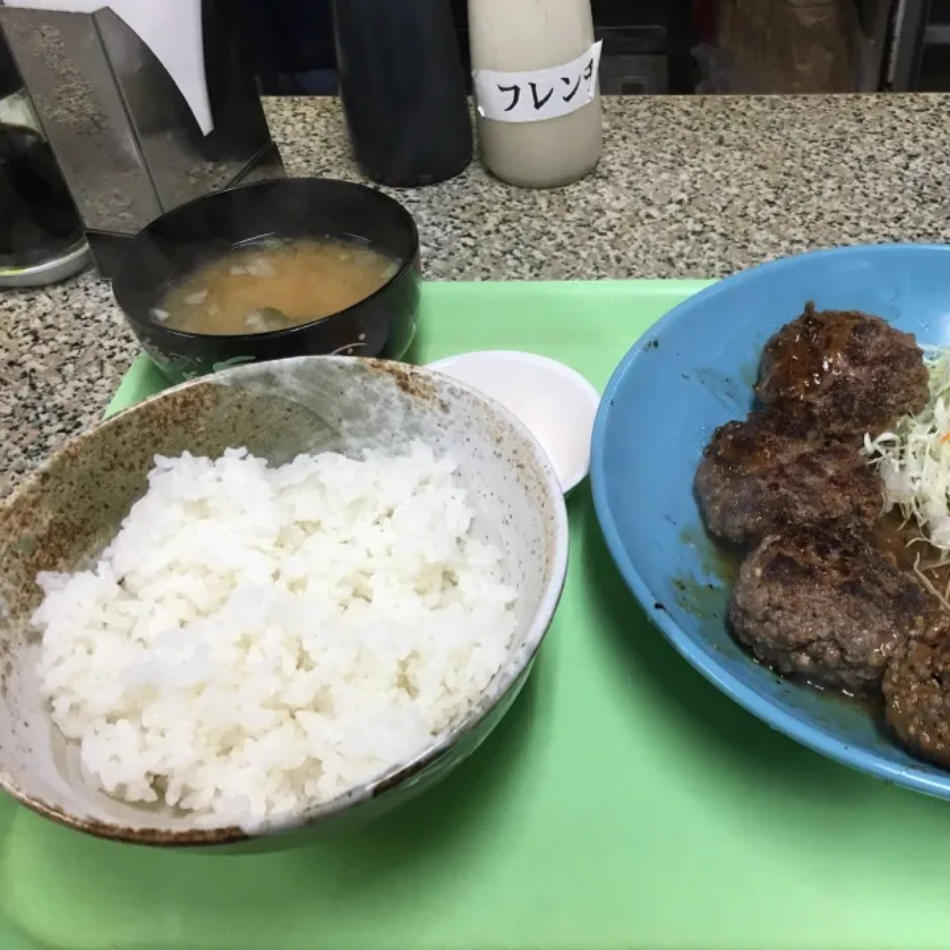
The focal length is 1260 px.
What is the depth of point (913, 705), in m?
0.348
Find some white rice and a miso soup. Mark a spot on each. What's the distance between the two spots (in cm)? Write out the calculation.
White rice: pixel (275, 630), depth ~ 34.4 cm
Miso soup: pixel (275, 285), depth ~ 46.8 cm
Gap in the image plane ~ 11.8 cm
Depth gap = 46.8 - 34.4 = 12.4 cm
Total distance = sqrt(gap in the image plane**2 + depth gap**2) = sqrt(11.8**2 + 12.4**2) = 17.1 cm
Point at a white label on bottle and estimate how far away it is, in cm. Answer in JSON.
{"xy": [538, 90], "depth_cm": 53.7}
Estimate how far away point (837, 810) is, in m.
0.356
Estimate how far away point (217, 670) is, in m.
0.335
